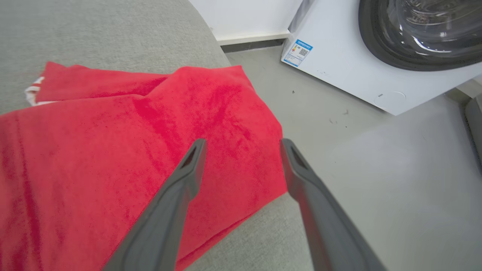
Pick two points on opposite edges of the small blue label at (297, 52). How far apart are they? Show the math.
Actual size ≈ 11.4 cm
Endpoints: (290, 63), (305, 42)
Size in pixels = √((305 - 290)² + (63 - 42)²) = 26 px
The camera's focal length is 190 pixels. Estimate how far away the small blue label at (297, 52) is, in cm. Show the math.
Depth = focal length × actual size / size in pixels = 190 × 11.4 / 26 = 83.3 cm
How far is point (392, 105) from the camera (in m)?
0.954
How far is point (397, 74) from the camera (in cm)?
80.0
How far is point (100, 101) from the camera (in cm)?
14.8
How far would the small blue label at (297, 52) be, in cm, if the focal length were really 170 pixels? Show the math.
Depth = focal length × actual size / size in pixels = 170 × 11.4 / 26 = 74.5 cm
